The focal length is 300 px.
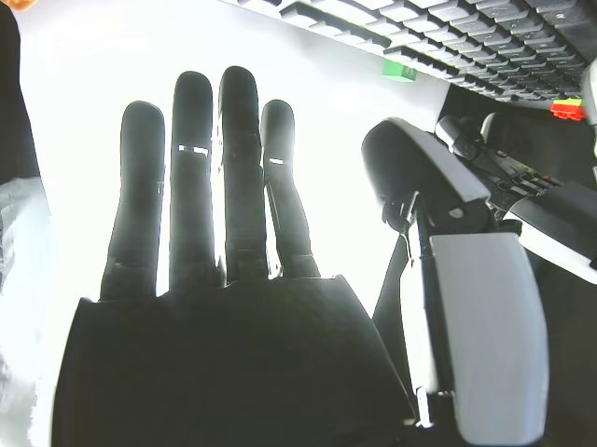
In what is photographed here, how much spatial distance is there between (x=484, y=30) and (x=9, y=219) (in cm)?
48.4

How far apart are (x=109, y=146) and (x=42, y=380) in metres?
0.353

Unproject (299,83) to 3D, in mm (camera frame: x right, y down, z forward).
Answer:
(0, -193, 362)

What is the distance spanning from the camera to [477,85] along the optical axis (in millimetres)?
272

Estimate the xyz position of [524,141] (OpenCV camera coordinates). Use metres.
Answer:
(0.441, -0.195, 0.562)

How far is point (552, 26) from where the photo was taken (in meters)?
0.139

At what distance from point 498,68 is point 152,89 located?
30.2 cm

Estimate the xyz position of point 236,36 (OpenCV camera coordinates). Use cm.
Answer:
(-6.7, -21.4, 30.4)

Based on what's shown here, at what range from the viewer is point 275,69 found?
34.0 centimetres

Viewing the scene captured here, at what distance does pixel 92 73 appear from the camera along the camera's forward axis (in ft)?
0.824

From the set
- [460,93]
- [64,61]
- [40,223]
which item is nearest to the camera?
[64,61]

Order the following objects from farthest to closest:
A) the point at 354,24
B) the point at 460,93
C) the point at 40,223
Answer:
the point at 460,93 > the point at 40,223 > the point at 354,24

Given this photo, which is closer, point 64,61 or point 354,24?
point 354,24

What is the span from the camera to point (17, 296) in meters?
0.348

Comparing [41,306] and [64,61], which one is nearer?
[64,61]

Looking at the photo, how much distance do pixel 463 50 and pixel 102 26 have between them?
0.288 meters

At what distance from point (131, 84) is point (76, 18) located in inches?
2.45

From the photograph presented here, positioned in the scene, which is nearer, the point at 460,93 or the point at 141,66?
the point at 141,66

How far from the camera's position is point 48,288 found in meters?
0.368

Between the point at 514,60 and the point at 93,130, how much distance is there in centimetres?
35.0

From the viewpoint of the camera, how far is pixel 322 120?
0.399m

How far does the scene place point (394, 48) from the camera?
0.204m

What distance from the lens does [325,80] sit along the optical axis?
0.378 m
